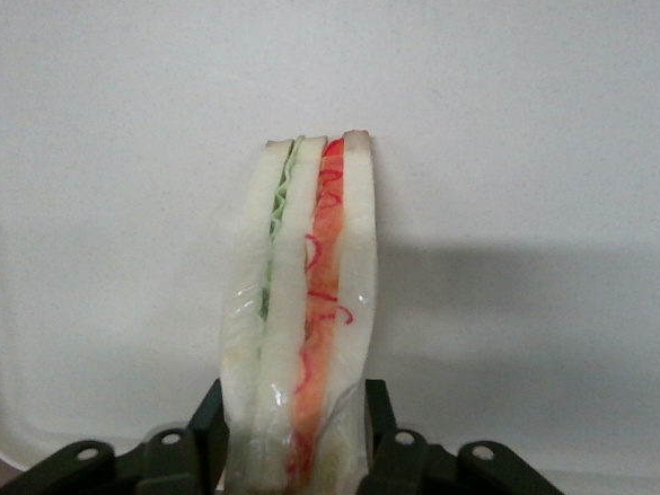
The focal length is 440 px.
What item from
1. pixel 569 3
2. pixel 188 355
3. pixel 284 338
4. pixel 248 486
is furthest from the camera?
pixel 188 355

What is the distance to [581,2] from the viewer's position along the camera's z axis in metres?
0.177

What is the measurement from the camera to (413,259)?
0.201 meters

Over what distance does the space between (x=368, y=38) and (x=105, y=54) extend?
0.384 feet

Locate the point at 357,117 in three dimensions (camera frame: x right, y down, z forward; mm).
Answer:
(12, -57, 193)

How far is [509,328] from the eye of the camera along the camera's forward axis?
20.3cm

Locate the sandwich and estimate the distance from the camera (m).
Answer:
[301, 320], 0.143 m

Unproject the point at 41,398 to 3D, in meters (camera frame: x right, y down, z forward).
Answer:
(-0.156, 0.082, 0.234)

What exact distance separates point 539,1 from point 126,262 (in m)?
0.217

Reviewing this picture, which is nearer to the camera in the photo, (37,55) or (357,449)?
(357,449)

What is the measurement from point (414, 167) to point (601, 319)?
4.42 inches

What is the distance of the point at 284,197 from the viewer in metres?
0.174

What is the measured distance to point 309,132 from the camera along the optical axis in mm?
196

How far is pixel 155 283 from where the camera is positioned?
216 mm

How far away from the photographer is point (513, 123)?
0.614 ft

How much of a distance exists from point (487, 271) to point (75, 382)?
0.219 m

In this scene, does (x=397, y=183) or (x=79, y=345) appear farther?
(x=79, y=345)

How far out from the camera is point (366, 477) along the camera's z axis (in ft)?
0.302
